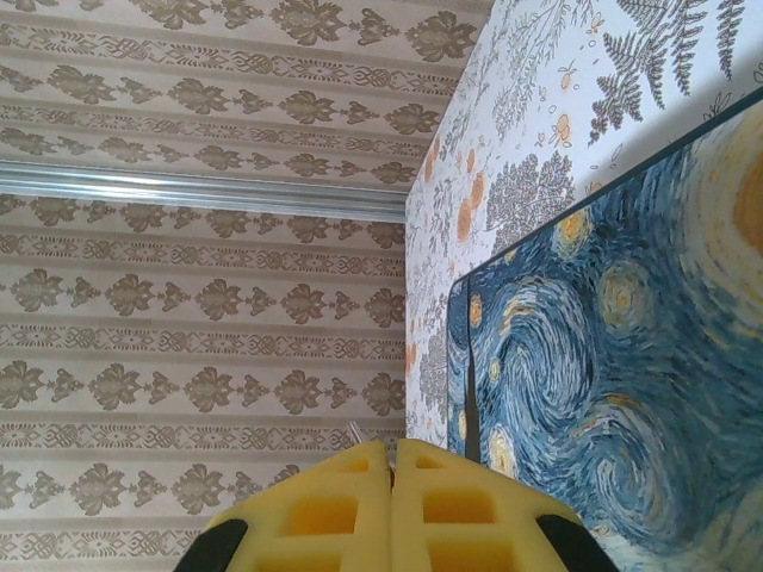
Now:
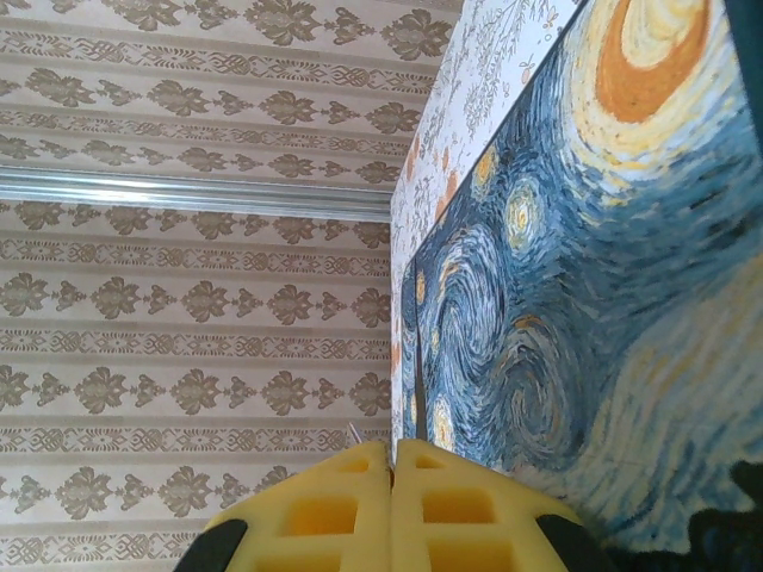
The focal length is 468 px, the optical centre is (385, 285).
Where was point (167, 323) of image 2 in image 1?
[181, 321]
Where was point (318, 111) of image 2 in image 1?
[338, 111]
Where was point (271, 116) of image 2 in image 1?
[290, 115]
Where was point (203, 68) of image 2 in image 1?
[225, 67]
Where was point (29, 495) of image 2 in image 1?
[43, 490]
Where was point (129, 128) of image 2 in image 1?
[147, 125]
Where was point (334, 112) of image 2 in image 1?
[353, 112]
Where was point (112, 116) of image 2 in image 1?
[131, 113]
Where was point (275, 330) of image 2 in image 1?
[289, 329]
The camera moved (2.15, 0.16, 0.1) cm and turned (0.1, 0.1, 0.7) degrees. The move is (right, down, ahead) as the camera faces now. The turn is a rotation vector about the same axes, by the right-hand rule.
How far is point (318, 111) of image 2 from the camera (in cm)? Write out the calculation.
In image 1: (338, 111)
Lens distortion: small
With the camera's turn undone = (338, 111) rotated by (-0.1, -0.1, -0.7) degrees = (335, 112)
Disparity in x = 335 - 318 = 17 px
Pixels from centre = 335 - 385 = -50 px
Depth = (focal length · move right - pixels from centre · move ahead) / disparity = (468 · 2.15 - (-50) · 0.1) / 17 = (1006.2 - (-5)) / 17 = 1011.2 / 17 = 59.5 cm
